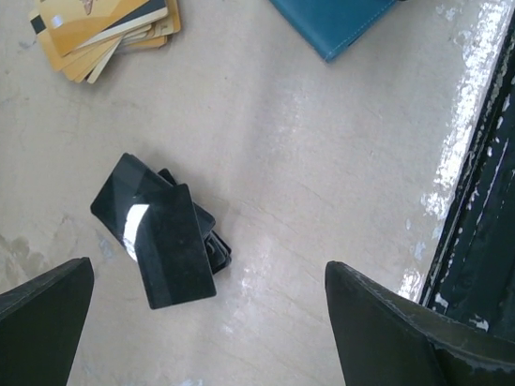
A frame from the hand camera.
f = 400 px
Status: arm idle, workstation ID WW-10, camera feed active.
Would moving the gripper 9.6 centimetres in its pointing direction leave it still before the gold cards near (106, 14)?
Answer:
yes
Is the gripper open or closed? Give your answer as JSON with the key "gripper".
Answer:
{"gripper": "open"}
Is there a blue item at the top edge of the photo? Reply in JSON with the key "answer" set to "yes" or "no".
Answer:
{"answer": "yes"}
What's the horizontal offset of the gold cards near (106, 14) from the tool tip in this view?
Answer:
8.4 centimetres left
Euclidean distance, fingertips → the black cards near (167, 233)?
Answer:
15.3 centimetres
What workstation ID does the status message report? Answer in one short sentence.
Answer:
The workstation ID is WW-10.
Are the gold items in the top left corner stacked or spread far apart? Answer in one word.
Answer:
Stacked
